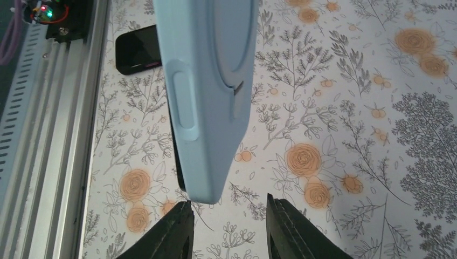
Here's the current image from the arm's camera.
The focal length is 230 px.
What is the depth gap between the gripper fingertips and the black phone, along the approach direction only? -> Approximately 30.3cm
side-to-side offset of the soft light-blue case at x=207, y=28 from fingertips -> Left 0.8cm
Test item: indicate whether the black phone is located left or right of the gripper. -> Left
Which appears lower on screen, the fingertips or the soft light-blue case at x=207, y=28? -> The fingertips
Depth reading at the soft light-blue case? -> Approximately 6.5cm
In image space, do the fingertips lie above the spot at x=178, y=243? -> Yes
